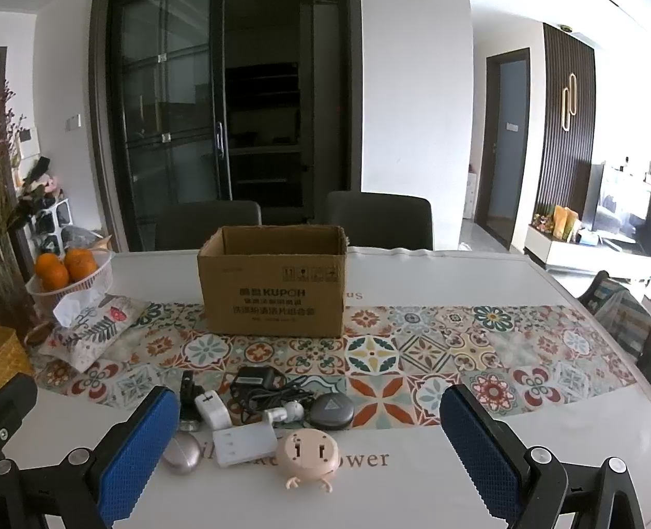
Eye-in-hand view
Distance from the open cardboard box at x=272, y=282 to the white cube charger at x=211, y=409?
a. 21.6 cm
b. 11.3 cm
a.
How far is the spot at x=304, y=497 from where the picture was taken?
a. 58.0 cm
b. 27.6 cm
b.
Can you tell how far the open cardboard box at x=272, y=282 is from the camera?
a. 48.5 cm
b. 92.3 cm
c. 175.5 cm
a.
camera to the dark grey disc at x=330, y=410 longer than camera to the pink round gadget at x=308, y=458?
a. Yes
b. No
a.
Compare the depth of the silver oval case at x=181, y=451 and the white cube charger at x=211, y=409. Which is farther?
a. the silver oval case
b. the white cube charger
b.
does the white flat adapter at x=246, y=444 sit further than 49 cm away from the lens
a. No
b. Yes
a.
